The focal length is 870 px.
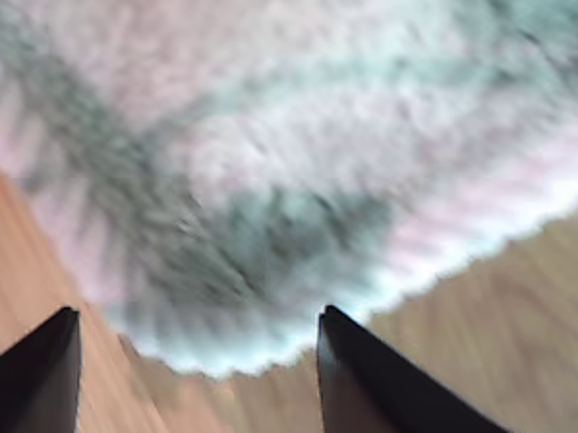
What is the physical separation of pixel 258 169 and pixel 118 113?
2.7 cm

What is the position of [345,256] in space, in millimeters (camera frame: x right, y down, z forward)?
(10, 7, 156)

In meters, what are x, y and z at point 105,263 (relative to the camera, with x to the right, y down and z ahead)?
(-0.035, 0.009, 0.165)

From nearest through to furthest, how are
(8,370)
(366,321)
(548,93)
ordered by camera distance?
(8,370), (548,93), (366,321)

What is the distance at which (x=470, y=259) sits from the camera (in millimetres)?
152

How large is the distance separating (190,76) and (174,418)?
70mm

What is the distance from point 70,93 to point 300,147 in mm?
42

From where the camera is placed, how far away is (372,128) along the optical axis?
146 mm

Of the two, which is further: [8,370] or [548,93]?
[548,93]

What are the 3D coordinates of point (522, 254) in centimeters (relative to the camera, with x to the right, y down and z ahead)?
(3.8, 0.6, 15.1)

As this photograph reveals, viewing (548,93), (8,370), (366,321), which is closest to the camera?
(8,370)

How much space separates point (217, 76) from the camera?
0.147 metres

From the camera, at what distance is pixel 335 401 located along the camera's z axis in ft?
0.400

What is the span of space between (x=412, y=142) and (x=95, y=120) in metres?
0.056

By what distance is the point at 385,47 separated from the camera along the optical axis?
0.141 metres

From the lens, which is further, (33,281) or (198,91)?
(33,281)

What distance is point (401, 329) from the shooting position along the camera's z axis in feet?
0.524

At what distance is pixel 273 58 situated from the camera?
0.144m

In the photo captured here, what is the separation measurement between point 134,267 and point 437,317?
0.182 feet

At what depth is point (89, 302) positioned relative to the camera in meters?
0.169

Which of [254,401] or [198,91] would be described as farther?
[254,401]

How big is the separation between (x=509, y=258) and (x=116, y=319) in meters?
0.073

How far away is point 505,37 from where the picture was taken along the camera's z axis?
0.138m
